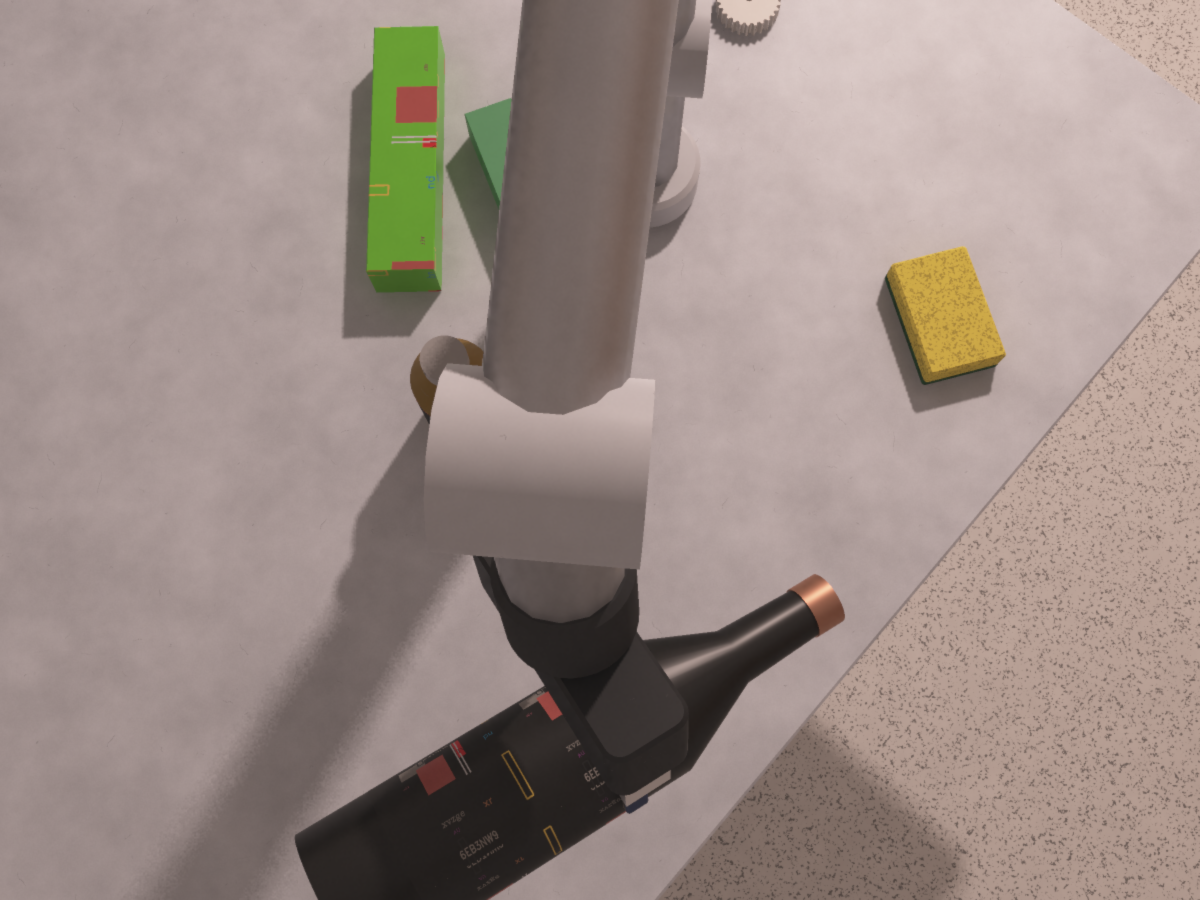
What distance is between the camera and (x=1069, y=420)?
63.66 inches

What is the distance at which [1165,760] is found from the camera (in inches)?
59.06

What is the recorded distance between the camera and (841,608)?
63.4cm

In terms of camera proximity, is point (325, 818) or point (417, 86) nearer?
point (325, 818)

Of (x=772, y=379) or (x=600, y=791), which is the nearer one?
(x=600, y=791)

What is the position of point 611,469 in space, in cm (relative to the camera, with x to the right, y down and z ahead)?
(0.3, 0.6, 34.9)

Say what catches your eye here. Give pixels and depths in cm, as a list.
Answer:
- bottle (534, 774): 56.7 cm

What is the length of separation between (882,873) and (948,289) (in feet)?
2.940

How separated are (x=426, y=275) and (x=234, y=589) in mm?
261

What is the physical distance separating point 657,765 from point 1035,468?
126.7 centimetres

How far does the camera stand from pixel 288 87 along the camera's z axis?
0.927 metres

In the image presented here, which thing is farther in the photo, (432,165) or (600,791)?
(432,165)

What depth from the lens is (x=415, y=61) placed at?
88.7 cm

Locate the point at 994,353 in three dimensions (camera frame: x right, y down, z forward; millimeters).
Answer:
(282, -69, 840)

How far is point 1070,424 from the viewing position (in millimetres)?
1616

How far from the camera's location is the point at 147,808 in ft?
2.584

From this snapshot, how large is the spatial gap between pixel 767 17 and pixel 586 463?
0.683 m

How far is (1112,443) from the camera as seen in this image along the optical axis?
1.608m
